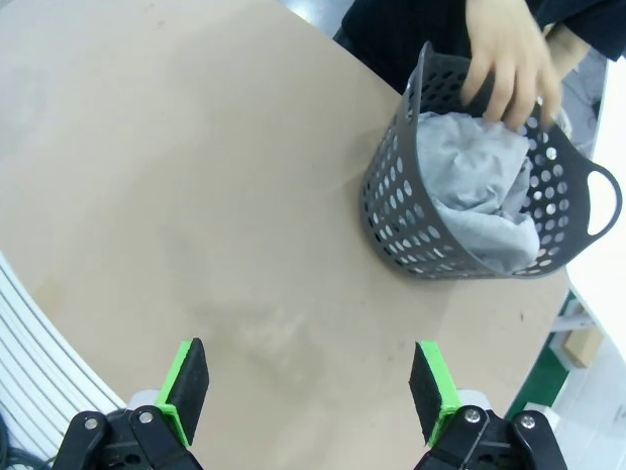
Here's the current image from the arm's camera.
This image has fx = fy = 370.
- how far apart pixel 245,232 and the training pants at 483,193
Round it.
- Approx. 11 in
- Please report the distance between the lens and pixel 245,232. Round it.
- Approx. 17 in
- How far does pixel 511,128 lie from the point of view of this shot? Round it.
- Approx. 15 in
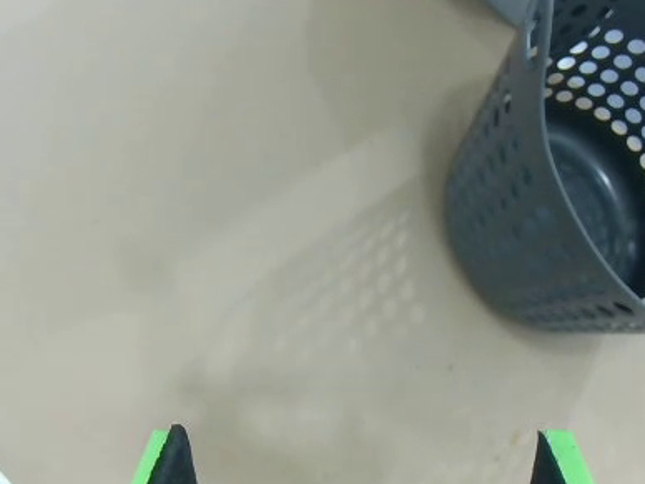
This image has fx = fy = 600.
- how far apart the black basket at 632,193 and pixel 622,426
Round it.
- Approx. 8 in
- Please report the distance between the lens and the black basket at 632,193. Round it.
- Approx. 19 in
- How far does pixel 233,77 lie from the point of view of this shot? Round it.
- Approx. 19 in
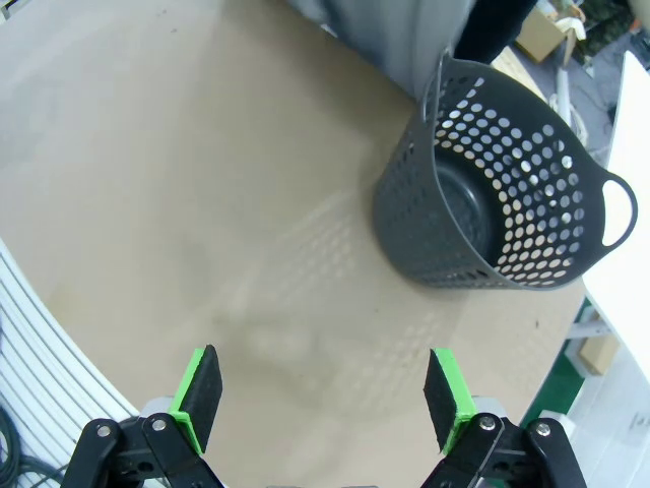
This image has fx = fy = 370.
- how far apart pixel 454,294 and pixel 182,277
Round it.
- Approx. 14 in
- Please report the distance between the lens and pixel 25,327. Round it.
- Approx. 14 in
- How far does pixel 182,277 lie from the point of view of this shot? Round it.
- Approx. 16 in
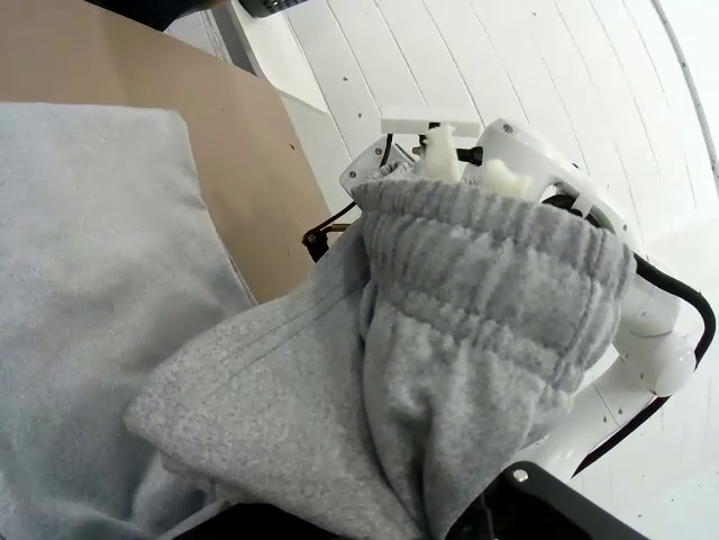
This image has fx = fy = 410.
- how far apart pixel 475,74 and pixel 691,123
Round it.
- Approx. 49 in
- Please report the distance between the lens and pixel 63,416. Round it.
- Approx. 6 in
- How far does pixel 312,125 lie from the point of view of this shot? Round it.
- Approx. 63 in
